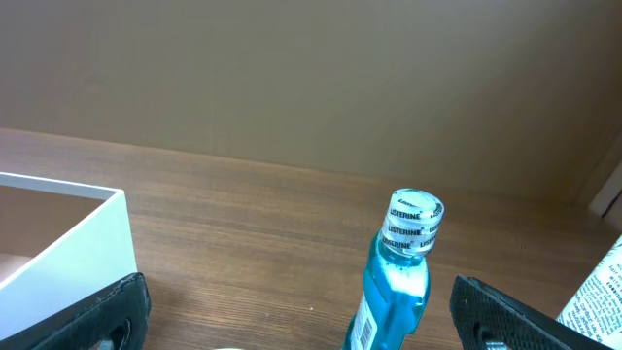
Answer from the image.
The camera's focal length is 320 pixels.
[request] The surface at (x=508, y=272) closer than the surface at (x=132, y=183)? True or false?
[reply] true
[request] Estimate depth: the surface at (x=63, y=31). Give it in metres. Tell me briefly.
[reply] Roughly 0.549 meters from the viewpoint.
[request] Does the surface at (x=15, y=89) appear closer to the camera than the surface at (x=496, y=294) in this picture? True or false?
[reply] false
